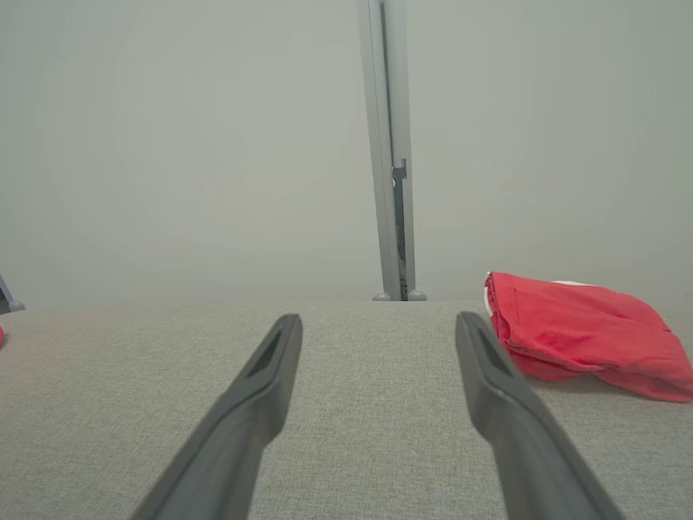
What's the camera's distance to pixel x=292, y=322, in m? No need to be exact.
0.10 m
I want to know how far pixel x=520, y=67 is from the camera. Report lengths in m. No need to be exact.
0.60 m
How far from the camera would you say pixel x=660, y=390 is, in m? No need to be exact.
0.27 m
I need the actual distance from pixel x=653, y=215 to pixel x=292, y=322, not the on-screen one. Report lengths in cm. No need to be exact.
77 cm
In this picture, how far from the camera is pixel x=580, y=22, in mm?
559 mm
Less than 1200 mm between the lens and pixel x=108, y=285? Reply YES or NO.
YES
